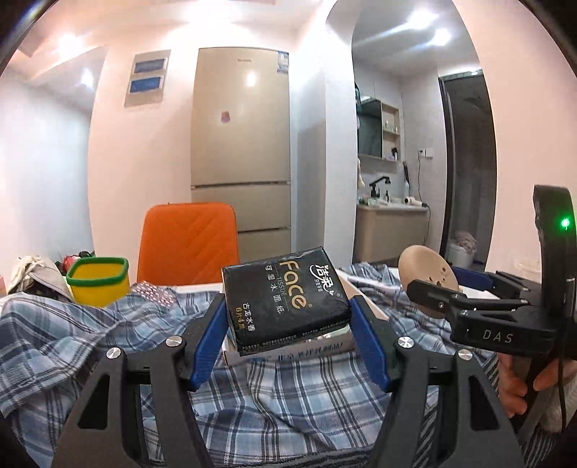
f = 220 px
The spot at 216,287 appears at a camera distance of 48.5 cm.
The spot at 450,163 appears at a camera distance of 153.5 cm.
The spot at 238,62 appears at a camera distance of 88.3 cm.
